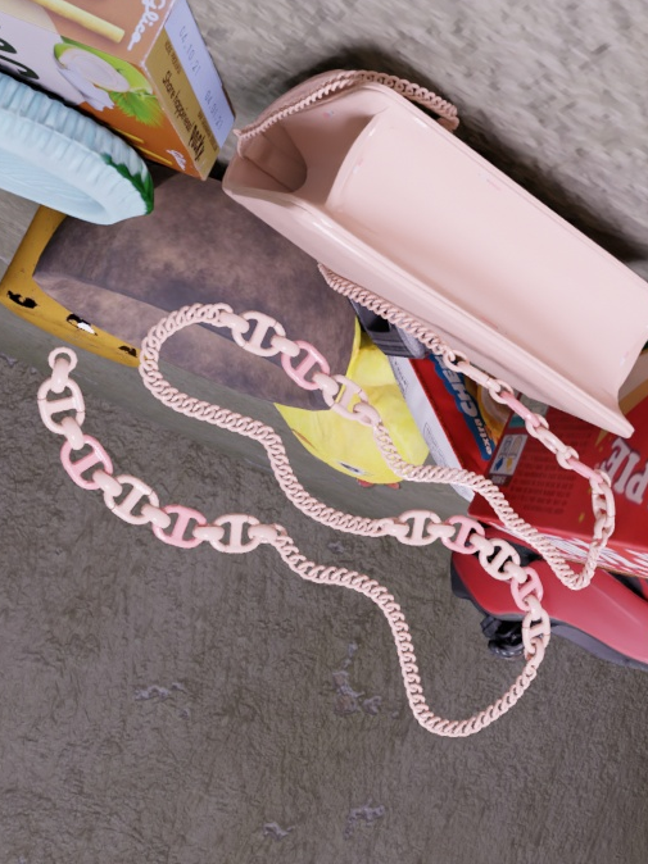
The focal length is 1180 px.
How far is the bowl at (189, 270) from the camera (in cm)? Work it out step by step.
Endpoints: (61, 221), (345, 373)
True span ≈ 16.3 cm
Span in pixels = √((345 - 61)² + (373 - 221)²) = 322 px
Distance = focal length · true span / span in pixels = 1180 · 16.3 / 322 = 59.7 cm
